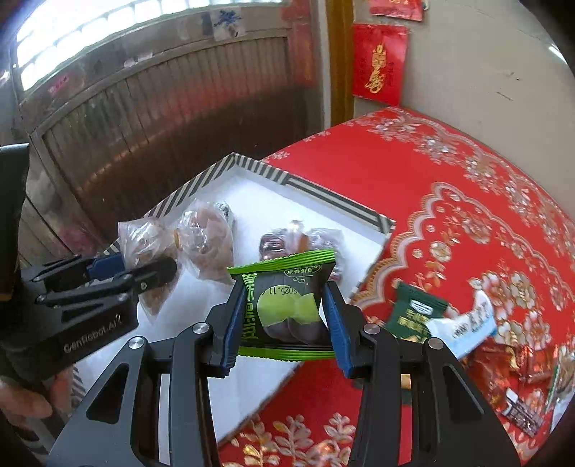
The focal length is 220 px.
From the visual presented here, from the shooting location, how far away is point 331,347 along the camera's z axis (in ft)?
0.318

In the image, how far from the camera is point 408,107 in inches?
18.82

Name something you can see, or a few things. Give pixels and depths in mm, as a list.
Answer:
- green snack packet [284, 305]: 100 mm
- red patterned tablecloth [449, 187]: 255 mm
- dark green packet [413, 316]: 146 mm

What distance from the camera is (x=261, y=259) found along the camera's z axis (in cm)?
17.8

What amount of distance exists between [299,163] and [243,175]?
0.082 meters

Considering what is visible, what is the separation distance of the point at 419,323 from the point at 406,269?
58mm

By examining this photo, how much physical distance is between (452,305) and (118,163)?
0.564m

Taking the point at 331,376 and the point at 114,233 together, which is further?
the point at 114,233

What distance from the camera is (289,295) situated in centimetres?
10.2

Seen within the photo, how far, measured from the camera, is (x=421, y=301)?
155mm

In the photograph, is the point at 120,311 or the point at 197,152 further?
the point at 197,152

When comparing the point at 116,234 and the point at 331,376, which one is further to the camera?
the point at 116,234

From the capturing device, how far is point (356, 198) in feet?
0.831

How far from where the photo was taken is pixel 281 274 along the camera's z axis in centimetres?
11.2

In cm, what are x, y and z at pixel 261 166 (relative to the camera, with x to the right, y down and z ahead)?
(-2.8, -8.2, 25.6)

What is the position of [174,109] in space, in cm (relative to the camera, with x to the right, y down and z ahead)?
(-22.5, -25.7, 35.8)

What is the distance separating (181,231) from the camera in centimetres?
15.6

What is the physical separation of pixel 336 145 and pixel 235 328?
332 millimetres
